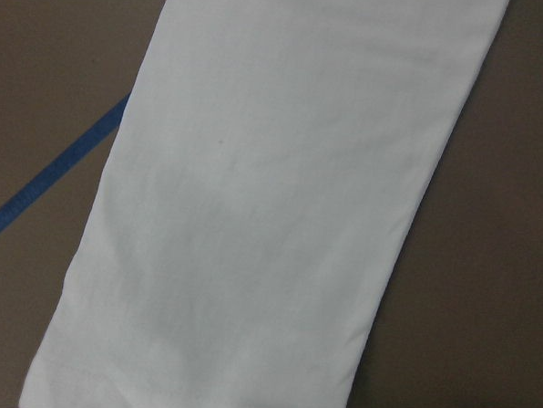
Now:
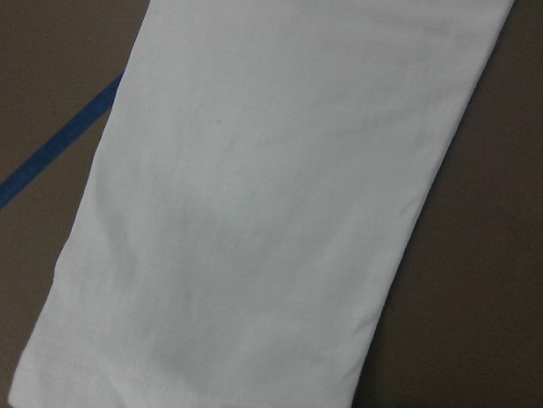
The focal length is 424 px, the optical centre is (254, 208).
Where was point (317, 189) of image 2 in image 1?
[313, 207]
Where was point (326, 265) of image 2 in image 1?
[322, 278]
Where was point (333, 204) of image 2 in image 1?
[329, 221]
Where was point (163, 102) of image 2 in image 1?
[169, 122]
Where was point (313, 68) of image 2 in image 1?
[310, 92]
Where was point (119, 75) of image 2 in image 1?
[127, 95]
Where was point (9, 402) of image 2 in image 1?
[20, 407]
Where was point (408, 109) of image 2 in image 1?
[398, 133]
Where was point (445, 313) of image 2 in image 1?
[432, 324]
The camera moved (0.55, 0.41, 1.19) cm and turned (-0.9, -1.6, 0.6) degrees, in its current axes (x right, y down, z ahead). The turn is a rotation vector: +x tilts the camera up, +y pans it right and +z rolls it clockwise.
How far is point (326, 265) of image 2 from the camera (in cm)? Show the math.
Match in image 1: (322, 278)
Lens distortion: small
Corrected for the turn = (322, 278) rotated by (0.9, 1.6, -0.6) degrees = (335, 271)
Parallax in x = 335 - 326 = 9 px, too small to triangulate
Depth by eye ≈ 17.2 cm
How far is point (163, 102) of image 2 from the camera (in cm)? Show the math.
Match in image 1: (169, 122)
Lens distortion: small
Corrected for the turn = (169, 122) rotated by (0.9, 1.6, -0.6) degrees = (180, 116)
Parallax in x = 180 - 163 = 17 px
Pixels from centre = 180 - 254 = -74 px
Depth = (focal length · move right - pixels from centre · move ahead) / parallax = (424 · 0.55 - (-74) · 1.19) / 17 = (233.2 - (-88.06)) / 17 = 321.26 / 17 = 18.9 cm
